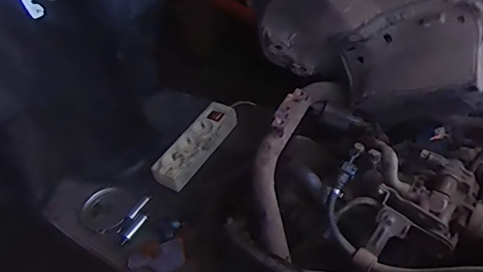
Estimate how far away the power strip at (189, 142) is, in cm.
79.2
